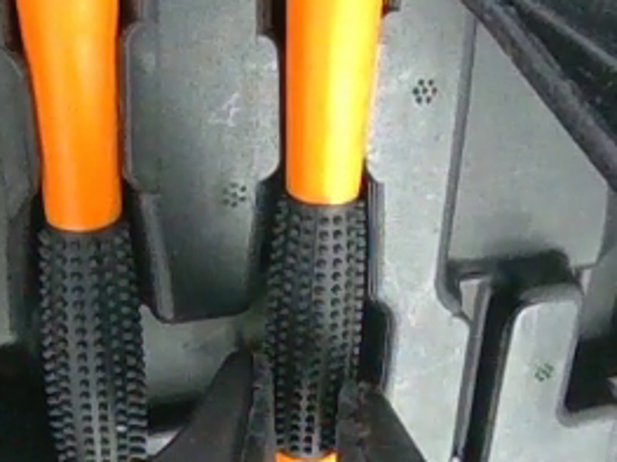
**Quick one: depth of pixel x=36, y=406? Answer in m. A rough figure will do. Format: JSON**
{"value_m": 0.13}

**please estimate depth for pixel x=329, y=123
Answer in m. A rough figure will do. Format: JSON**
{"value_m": 0.12}

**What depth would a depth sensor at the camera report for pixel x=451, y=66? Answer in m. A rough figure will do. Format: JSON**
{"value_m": 0.13}

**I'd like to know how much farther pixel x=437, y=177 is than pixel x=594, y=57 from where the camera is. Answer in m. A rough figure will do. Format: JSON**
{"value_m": 0.05}

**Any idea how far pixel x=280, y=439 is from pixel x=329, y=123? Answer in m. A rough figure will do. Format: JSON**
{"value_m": 0.05}

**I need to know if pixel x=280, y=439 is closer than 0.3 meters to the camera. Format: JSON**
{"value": true}

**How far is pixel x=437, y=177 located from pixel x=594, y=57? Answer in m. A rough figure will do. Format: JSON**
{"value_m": 0.05}

